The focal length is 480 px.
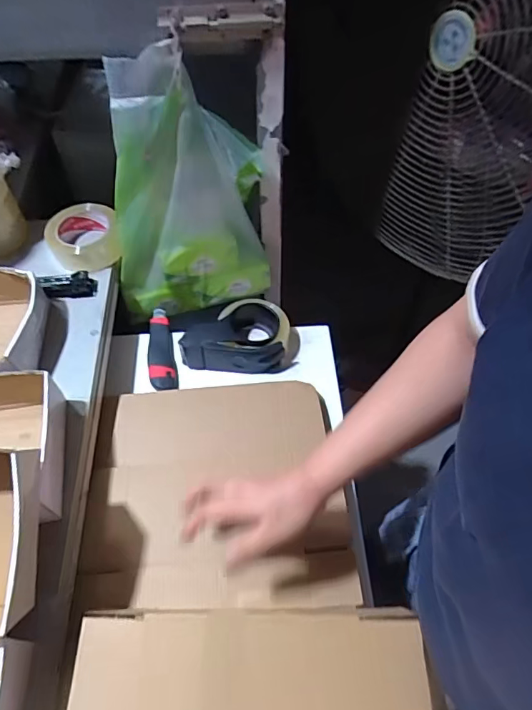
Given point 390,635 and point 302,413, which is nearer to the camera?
point 390,635

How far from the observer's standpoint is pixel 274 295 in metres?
1.009

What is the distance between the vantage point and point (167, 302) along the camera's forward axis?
833 mm

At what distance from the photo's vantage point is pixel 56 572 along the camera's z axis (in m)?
0.510

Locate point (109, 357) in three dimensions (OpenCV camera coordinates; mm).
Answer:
(-240, 4, 735)

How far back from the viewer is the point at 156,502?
583 millimetres

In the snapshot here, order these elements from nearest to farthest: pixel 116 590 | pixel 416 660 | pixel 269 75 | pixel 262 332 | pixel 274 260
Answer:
pixel 416 660
pixel 116 590
pixel 269 75
pixel 262 332
pixel 274 260

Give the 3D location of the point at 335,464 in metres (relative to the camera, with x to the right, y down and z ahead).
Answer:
(0.066, 0.104, 0.454)

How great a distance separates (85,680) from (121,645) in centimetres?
3.8

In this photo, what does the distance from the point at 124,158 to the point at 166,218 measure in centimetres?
11.9

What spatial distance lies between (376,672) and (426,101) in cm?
78.6

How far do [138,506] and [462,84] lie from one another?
788 millimetres

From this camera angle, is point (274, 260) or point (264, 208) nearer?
point (264, 208)

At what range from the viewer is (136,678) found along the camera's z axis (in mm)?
435

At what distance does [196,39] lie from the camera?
59.2 centimetres

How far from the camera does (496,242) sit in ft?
3.242

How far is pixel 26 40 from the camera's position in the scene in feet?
1.959

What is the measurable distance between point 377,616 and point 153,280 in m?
0.587

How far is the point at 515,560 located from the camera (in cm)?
25.6

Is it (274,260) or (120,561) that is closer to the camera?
(120,561)

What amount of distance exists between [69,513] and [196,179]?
482mm

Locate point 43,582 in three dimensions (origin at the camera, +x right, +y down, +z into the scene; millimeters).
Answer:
(-229, 235, 497)

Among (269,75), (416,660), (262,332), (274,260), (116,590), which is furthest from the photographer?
(274,260)
